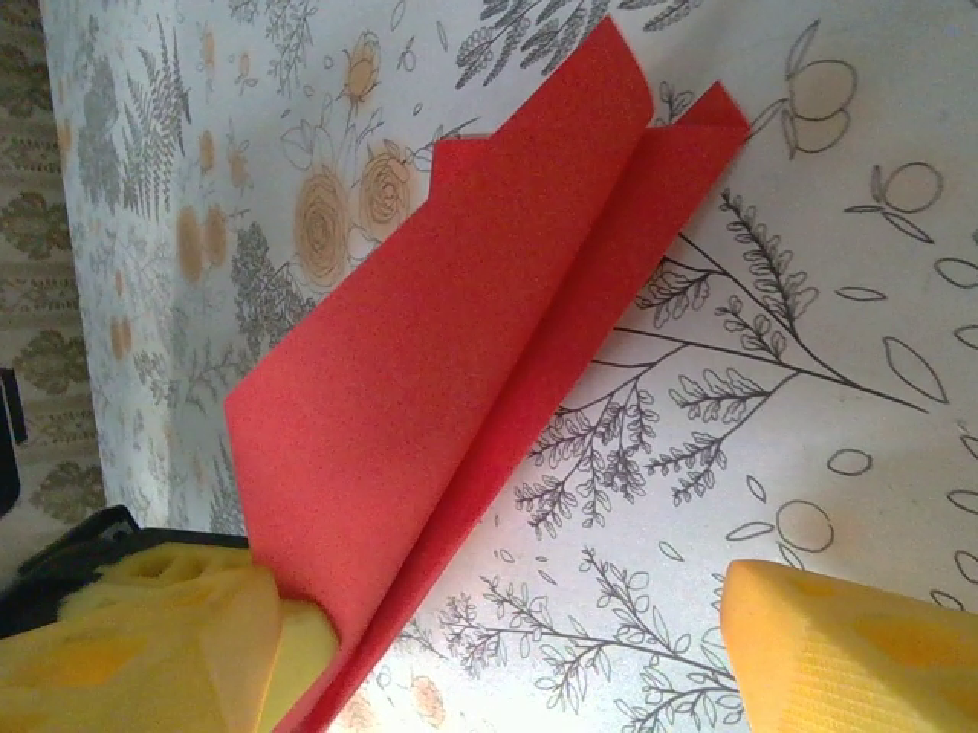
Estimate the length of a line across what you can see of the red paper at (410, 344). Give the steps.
Real size: about 5.2 cm
Opposite edges: (335, 292), (537, 434)
Size in the image = sqrt((537 - 335)^2 + (434 - 292)^2) = 247 px
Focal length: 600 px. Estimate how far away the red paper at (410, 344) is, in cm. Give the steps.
Depth = focal length * real size / size in the image = 600 * 5.2 / 247 = 12.6 cm
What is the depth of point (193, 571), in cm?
15.9
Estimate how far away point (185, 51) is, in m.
0.28
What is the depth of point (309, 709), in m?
0.15
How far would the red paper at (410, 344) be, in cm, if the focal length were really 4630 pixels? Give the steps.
Depth = focal length * real size / size in the image = 4630 * 5.2 / 247 = 97.5 cm
